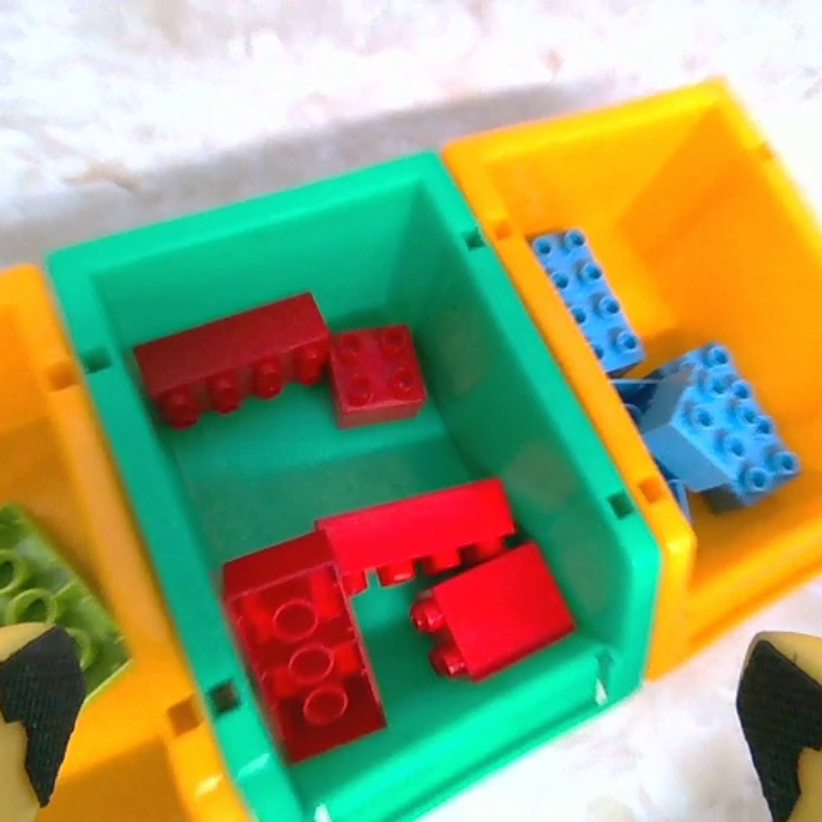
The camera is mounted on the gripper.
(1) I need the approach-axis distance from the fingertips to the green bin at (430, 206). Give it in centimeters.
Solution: 14.8
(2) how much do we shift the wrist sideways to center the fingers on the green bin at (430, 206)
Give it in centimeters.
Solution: 0.7 right
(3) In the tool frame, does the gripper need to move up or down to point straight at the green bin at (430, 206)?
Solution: up
